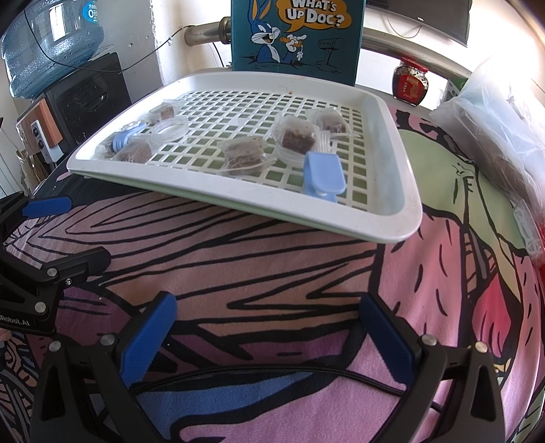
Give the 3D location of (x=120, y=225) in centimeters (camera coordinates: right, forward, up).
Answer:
(-11.8, 14.2, -0.2)

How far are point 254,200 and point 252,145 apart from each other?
0.060 meters

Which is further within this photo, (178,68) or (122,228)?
(178,68)

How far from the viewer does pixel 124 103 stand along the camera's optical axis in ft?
1.268

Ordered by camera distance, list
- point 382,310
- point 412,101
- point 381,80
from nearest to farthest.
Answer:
point 382,310 < point 412,101 < point 381,80

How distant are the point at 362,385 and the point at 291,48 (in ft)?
1.602

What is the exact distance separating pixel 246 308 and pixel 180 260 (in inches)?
2.02

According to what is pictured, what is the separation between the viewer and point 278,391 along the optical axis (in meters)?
0.081

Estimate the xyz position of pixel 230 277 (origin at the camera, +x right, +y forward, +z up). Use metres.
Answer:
(-0.024, 0.120, -0.032)

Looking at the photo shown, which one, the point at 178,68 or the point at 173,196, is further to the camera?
the point at 178,68

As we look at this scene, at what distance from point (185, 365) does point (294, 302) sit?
2.67 inches

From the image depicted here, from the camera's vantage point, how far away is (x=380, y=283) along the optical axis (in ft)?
0.384

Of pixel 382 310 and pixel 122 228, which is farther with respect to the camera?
pixel 122 228

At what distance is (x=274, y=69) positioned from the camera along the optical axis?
367 millimetres

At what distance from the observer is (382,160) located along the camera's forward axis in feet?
0.523

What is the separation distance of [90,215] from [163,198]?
0.262ft

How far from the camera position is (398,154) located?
0.466 ft

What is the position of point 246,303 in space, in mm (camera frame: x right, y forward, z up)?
(-14, 111, -44)

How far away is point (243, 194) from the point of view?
108mm

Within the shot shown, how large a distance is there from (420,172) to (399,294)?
0.483 ft

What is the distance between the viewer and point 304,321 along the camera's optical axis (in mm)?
105

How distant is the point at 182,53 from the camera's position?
411 mm

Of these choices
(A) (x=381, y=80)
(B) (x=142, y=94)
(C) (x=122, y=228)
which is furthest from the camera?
(A) (x=381, y=80)
